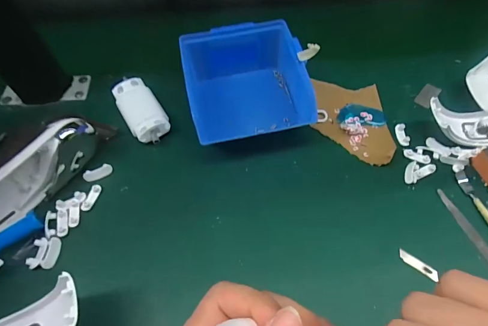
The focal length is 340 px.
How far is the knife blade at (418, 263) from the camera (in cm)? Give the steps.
Edges: (399, 252), (438, 278)
Real span ≈ 4.2 cm
Apparent span = √((438 - 399)² + (278 - 252)²) = 47 px
Distance = focal length × real span / apparent span = 340 × 4.2 / 47 = 30.4 cm
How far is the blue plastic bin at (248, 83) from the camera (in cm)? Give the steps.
Edges: (186, 95), (307, 71)
Real span ≈ 13.8 cm
Apparent span = √((307 - 186)² + (95 - 71)²) = 123 px
Distance = focal length × real span / apparent span = 340 × 13.8 / 123 = 38.1 cm
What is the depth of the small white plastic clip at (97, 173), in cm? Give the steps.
Edges: (83, 179), (112, 167)
Real span ≈ 3.2 cm
Apparent span = √((112 - 83)² + (179 - 167)²) = 31 px
Distance = focal length × real span / apparent span = 340 × 3.2 / 31 = 35.1 cm
